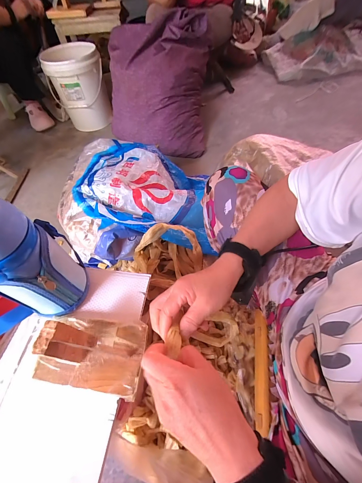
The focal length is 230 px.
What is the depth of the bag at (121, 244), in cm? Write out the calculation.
Edges: (125, 226), (110, 264)
Physical size ≈ 12.2 cm
Size in pixels = √((125 - 110)² + (264 - 226)²) = 41 px
Distance = focal length × physical size / size in pixels = 230 × 12.2 / 41 = 68.4 cm
